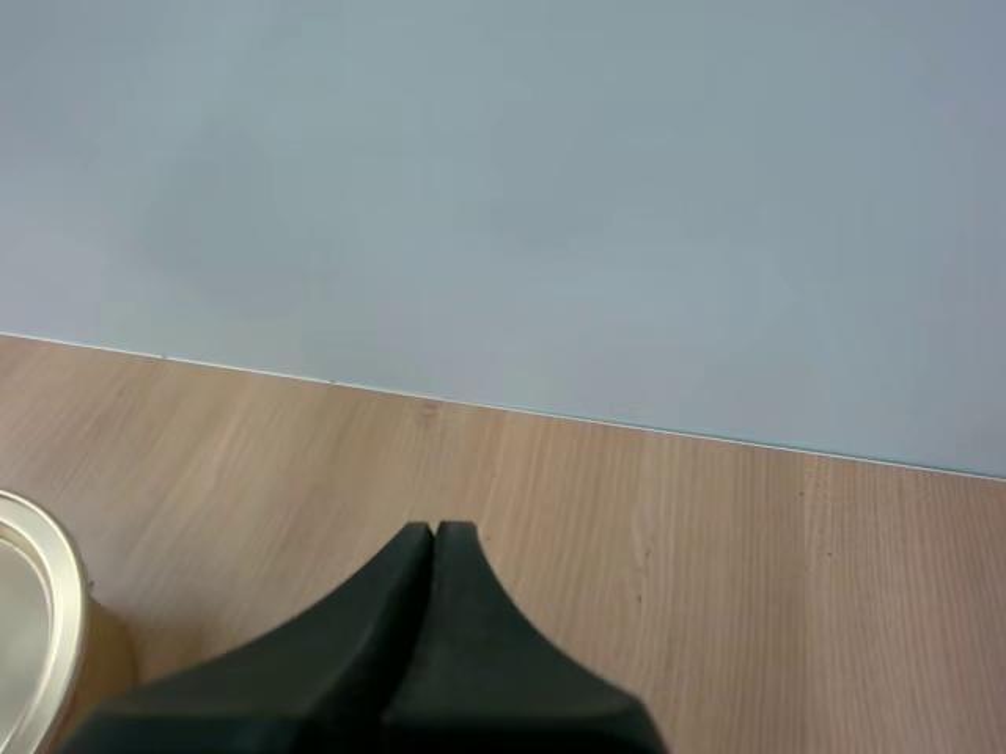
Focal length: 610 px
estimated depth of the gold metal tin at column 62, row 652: 23.4 cm.
